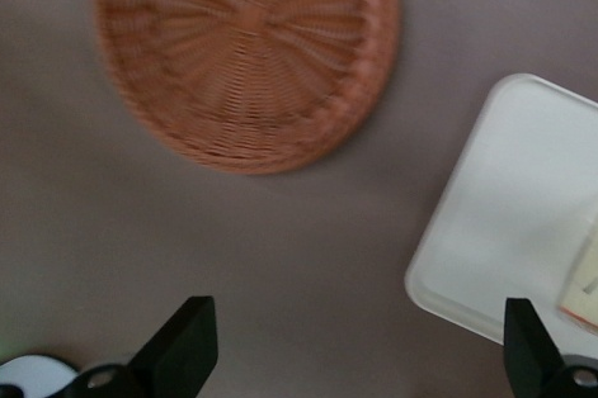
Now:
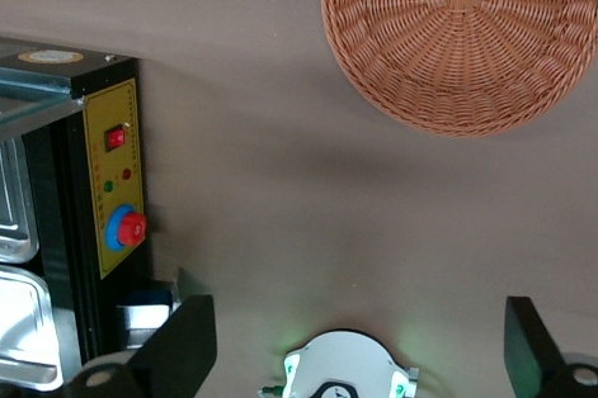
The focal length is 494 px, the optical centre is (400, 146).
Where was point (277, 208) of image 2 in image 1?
[20, 192]
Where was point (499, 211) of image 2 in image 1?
[252, 269]
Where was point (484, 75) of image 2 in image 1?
[263, 110]
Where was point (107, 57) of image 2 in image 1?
out of view
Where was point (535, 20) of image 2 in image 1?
[321, 66]
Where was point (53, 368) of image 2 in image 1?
out of view
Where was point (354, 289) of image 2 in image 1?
[80, 312]
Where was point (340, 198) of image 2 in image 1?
[89, 201]
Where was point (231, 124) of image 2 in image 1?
out of view
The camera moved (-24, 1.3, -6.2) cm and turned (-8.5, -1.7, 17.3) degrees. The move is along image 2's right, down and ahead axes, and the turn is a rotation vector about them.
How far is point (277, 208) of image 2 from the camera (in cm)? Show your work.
Match in image 1: (20, 192)
Lens distortion: small
Corrected for the turn = (20, 192) rotated by (8.5, 1.7, -17.3) degrees = (68, 224)
Shift in x = 68 - 277 = -209 px
Pixels from centre = 68 - 400 = -332 px
Depth = (focal length · move right - pixels from centre · move ahead) / shift = (494 · (-24) - (-332) · (-6.2)) / (-209) = (-11856 - 2058.4) / (-209) = -13914.4 / (-209) = 66.6 cm
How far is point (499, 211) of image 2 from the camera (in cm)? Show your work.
Match in image 1: (252, 269)
Lens distortion: small
Corrected for the turn = (252, 269) rotated by (8.5, 1.7, -17.3) degrees = (303, 228)
Shift in x = 303 - 499 = -196 px
Pixels from centre = 303 - 400 = -97 px
Depth = (focal length · move right - pixels from centre · move ahead) / shift = (494 · (-24) - (-97) · (-6.2)) / (-196) = (-11856 - 601.4) / (-196) = -12457.4 / (-196) = 63.6 cm
